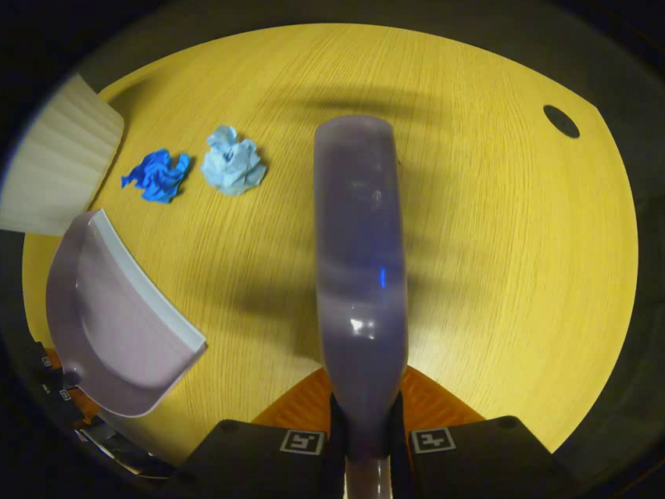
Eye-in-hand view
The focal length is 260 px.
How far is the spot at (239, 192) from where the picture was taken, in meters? 0.168
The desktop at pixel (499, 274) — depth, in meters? 0.150
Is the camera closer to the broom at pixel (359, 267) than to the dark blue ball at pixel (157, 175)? Yes
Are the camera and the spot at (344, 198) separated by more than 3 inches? Yes
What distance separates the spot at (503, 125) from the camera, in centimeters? 16.0
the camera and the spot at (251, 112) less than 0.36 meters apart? Yes
